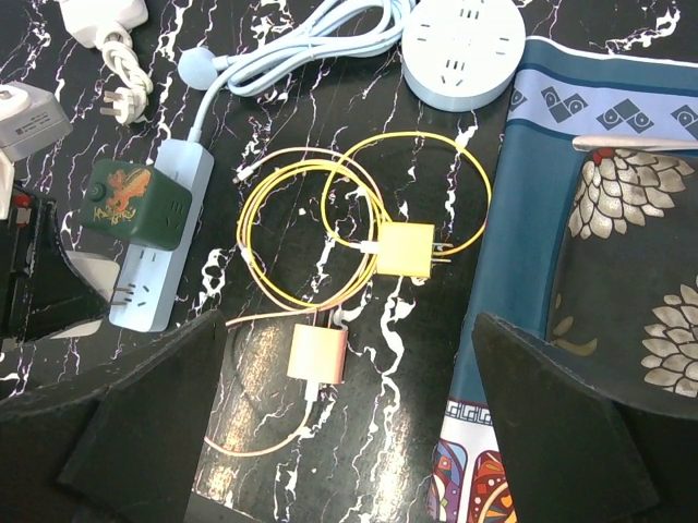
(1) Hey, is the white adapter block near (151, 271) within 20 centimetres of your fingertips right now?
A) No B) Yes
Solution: A
